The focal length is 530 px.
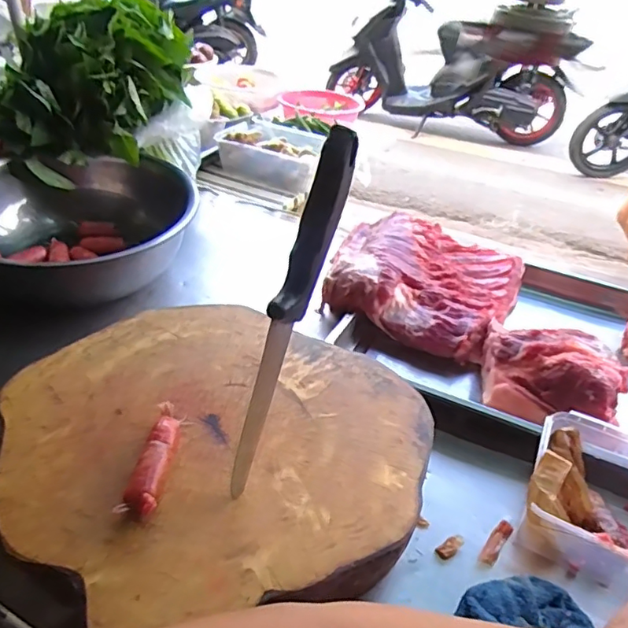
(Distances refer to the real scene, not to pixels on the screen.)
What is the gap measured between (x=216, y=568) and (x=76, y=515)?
0.13 meters

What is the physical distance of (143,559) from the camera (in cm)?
41.9

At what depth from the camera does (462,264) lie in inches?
34.63

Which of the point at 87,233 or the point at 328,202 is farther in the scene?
the point at 87,233

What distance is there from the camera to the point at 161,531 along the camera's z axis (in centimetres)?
44.0

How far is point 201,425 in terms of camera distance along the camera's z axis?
0.53 m

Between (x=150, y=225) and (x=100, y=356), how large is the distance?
0.37 meters

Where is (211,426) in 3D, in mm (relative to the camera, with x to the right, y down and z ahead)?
(-104, 116, 533)

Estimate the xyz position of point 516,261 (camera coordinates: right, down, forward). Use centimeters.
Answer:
(33.7, -8.4, 89.3)

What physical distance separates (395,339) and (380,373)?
7.01 inches

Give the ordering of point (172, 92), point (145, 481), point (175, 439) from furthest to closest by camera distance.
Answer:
point (172, 92) > point (175, 439) > point (145, 481)

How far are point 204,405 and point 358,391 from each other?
16.9 centimetres

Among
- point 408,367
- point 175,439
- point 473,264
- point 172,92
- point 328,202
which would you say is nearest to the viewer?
point 328,202

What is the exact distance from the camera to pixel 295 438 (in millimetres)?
528

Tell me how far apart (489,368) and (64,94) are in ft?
2.66

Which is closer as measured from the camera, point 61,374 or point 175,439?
point 175,439

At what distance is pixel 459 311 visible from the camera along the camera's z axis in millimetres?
777

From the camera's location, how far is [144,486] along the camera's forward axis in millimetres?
447

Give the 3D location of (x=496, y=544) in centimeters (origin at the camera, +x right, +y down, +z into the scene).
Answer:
(19.2, 24.4, 54.3)

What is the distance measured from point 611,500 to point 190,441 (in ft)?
1.57

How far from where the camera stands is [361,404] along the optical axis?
572 millimetres

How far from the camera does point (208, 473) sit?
49.1 centimetres

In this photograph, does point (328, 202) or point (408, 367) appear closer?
point (328, 202)
